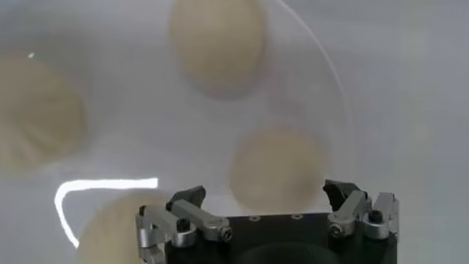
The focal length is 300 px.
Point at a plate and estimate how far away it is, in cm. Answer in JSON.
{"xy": [141, 131], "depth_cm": 25.0}
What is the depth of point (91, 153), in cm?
24.1
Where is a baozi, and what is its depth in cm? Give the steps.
Position in the image: (279, 168)
Opposite edges: (230, 170), (323, 170)
Size in pixels = 323 - 230 = 93 px
Real size ~ 8.8 cm
Distance = focal length * real size / size in pixels = 300 * 8.8 / 93 = 28.4 cm
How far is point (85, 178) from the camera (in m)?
0.240
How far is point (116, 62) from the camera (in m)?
0.245
